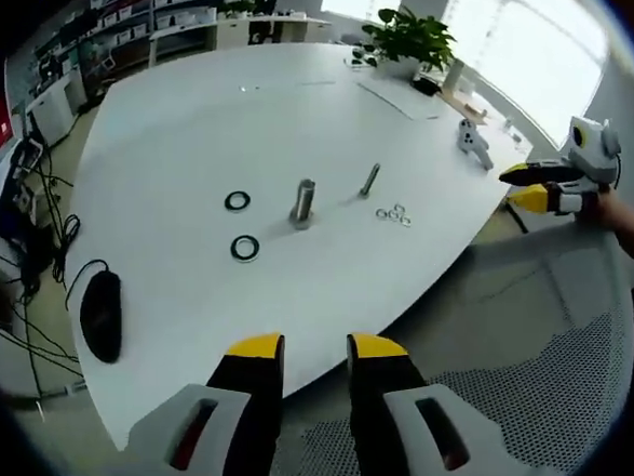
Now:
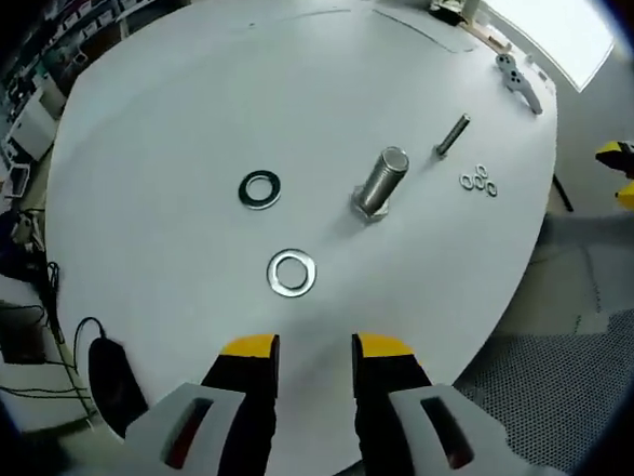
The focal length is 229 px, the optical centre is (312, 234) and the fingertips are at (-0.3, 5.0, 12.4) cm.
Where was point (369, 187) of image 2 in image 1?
[298, 205]
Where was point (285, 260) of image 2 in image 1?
[242, 242]
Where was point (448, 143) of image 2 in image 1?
[368, 185]
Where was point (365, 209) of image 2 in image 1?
[297, 220]
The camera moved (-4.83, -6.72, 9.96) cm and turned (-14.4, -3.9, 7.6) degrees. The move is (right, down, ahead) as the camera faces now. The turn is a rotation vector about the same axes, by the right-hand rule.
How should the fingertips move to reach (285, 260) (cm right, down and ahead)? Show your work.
Match in image 1: (242, 242)
Lens distortion: small
With the camera's turn undone = (242, 242) rotated by (14.4, 3.9, -7.6) degrees = (255, 192)
Disparity in y = 192 − 260 = -68 px
Pixels from centre = 192 − 234 = -42 px
Depth = (focal length × move down − pixels from centre × move ahead) / disparity = (229 × (-6.72) − (-42) × 9.96) / (-68) = (-1538.88 − (-418.32)) / (-68) = -1120.56 / (-68) = 16.5 cm
Right of the camera = (x − centre x) × depth / focal length = (285 − 312) × 16.5 / 229 = -1.9 cm
Down from the camera = (y − centre y) × depth / focal length = (260 − 234) × 16.5 / 229 = 1.9 cm
Offset = (right, down, depth) − fingertips = (-1.9, 1.9, 16.5) − (-0.3, 5.0, 12.4) = (-1.6, -3.1, 4.1) cm
If I closed now, would that point be between the fingertips? no
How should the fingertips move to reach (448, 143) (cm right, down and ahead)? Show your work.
Match in image 1: (368, 185)
Lens distortion: too large to triangulate
Depth by eye ≈ 18.2 cm
Right of the camera ≈ 13.3 cm
Down from the camera ≈ -8.9 cm
Offset = (right, down, depth) − fingertips = (13.3, -8.9, 18.2) − (-0.3, 5.0, 12.4) = (13.6, -13.9, 5.8) cm
If I closed now, would that point be between the fingertips? no
